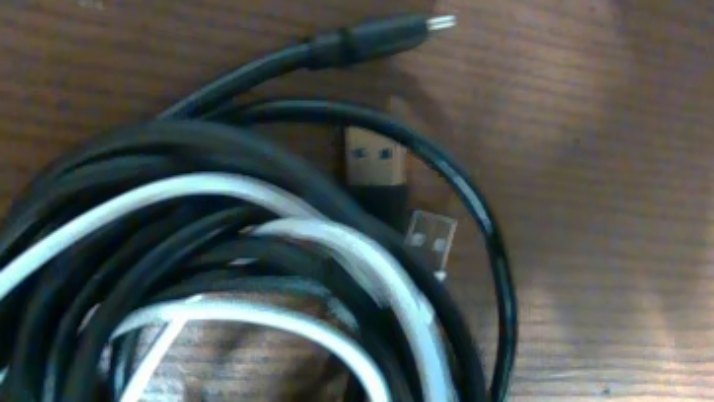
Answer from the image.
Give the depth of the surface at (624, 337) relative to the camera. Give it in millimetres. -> around 189 millimetres
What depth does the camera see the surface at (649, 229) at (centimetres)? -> around 18.4 centimetres
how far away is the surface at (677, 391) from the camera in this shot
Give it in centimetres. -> around 20.4 centimetres
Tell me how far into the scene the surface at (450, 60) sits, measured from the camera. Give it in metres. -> around 0.147 metres
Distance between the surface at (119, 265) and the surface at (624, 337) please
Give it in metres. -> around 0.147 metres
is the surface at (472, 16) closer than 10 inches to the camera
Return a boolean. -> true
